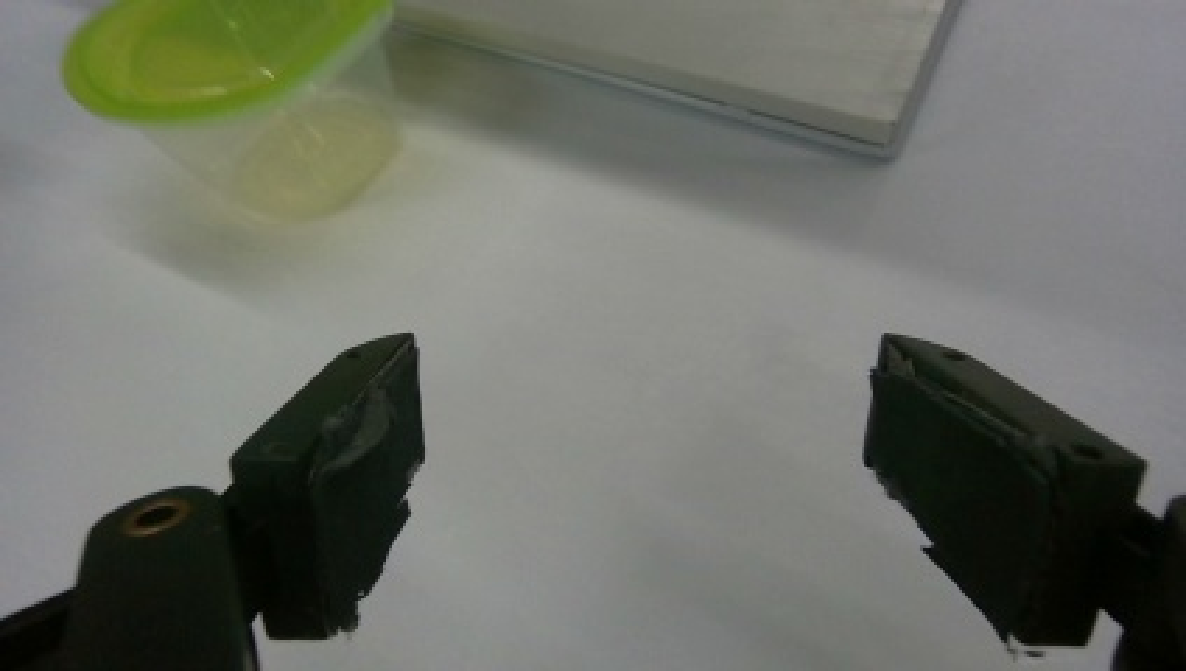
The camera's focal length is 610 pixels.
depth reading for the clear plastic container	174 mm
